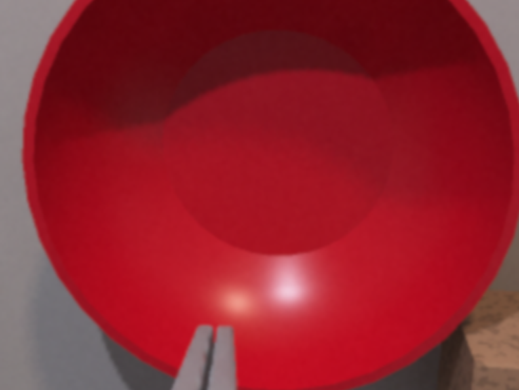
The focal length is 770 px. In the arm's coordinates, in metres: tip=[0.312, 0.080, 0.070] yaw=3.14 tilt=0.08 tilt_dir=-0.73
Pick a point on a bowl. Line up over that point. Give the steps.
Bowl: pixel (274, 151)
Going straight down, the gripper lands at: (269, 182)
Offset right in the picture ≈ 0.002 m
Offset up in the picture ≈ 0.010 m
Picture right, in the arm's axes = (cos(yaw), sin(yaw)) = (cos(3.14), sin(3.14)) = (-1.000, 0.002)
Picture up, in the arm's axes = (-sin(yaw), cos(yaw)) = (-0.002, -1.000)
Move = offset right × picture right + offset up × picture up = 0.002 × (-1.000, 0.002) + 0.010 × (-0.002, -1.000) = (-0.002, -0.010) m
Goal = tip + move = (0.312, 0.080) + (-0.002, -0.010) = (0.310, 0.070) m
Distance to move = √((-0.002)² + (-0.010)²) = 0.010 m
Lined up before the move (within 0.02 m)? 0.010 < 0.02, so yes
